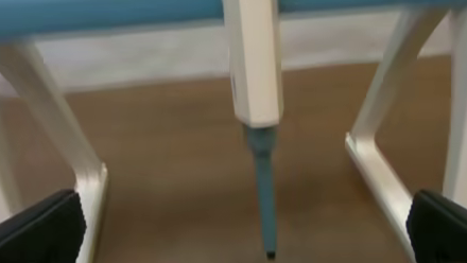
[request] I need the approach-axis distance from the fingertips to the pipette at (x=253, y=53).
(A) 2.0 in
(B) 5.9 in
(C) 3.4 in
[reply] (C) 3.4 in
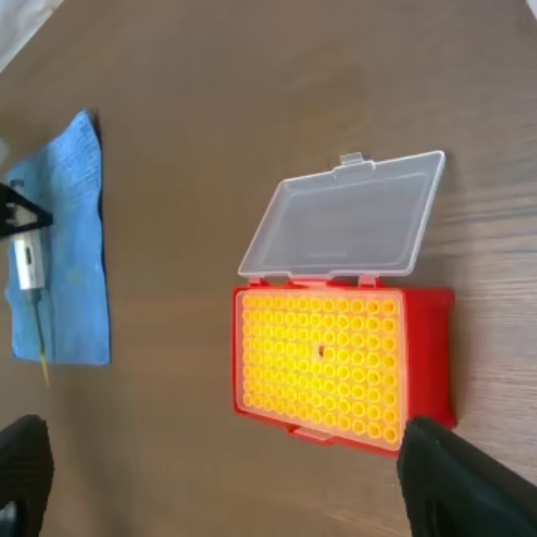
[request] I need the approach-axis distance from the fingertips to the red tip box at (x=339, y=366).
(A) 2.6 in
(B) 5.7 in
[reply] (B) 5.7 in
